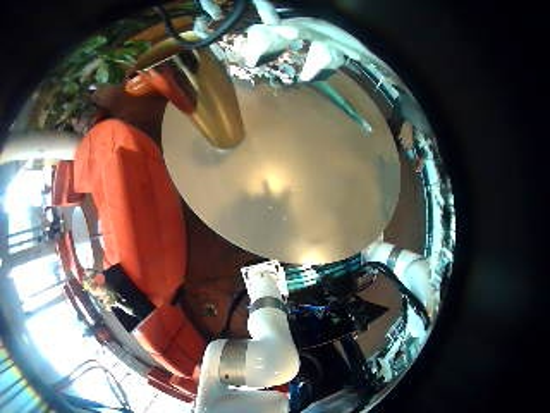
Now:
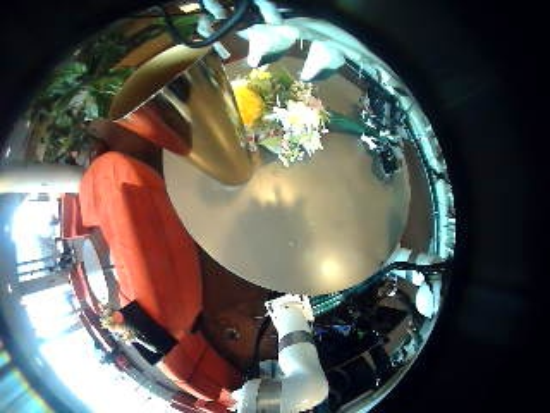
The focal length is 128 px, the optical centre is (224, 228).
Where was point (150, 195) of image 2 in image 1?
[144, 160]
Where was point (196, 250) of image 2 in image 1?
[184, 221]
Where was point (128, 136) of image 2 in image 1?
[130, 104]
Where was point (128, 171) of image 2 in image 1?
[125, 136]
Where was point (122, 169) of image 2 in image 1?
[121, 134]
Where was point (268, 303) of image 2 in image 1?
[245, 269]
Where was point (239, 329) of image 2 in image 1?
[217, 305]
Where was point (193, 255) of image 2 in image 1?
[180, 226]
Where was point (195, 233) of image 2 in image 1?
[183, 191]
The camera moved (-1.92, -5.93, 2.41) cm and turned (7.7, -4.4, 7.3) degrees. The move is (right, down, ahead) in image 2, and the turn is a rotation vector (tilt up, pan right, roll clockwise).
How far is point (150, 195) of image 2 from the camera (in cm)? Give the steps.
Match in image 1: (144, 160)
Lens distortion: too large to triangulate
Depth ≈ 82.6 cm
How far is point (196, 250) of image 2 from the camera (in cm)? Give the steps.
Match in image 1: (184, 221)
Lens distortion: small
With the camera's turn undone = (184, 221) rotated by (-7.7, 4.4, -7.3) degrees = (195, 243)
Disparity in y = 243 - 250 = -7 px, too small to triangulate
Depth ≈ 105.3 cm
